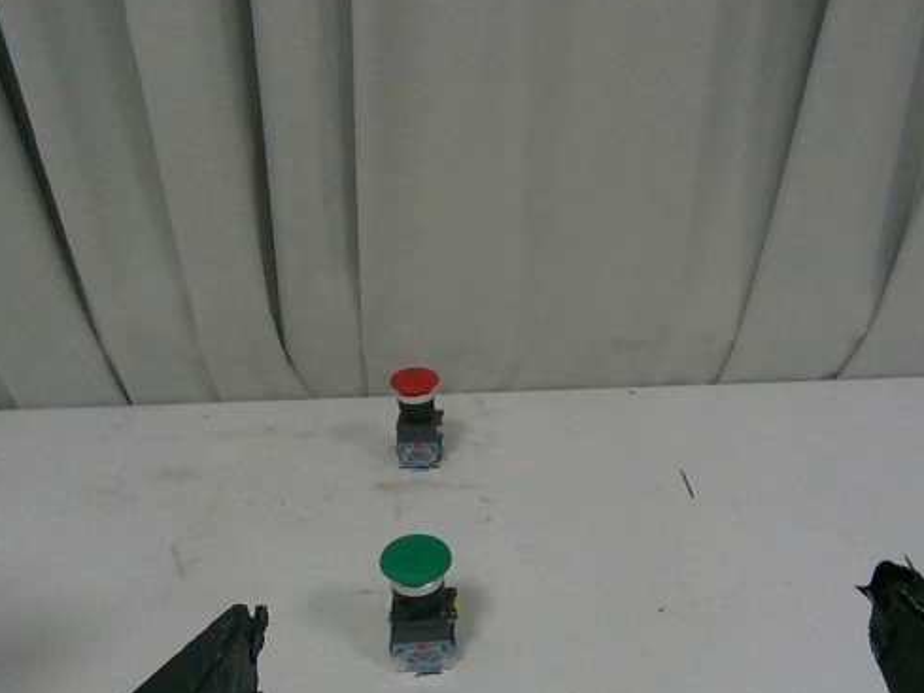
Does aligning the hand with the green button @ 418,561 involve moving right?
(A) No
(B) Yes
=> A
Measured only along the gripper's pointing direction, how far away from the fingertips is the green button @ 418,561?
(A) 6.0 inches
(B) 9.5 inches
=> B
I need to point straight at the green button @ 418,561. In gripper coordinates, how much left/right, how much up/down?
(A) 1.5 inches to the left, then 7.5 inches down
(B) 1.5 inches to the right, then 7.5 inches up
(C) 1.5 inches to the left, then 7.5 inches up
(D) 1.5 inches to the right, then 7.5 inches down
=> A
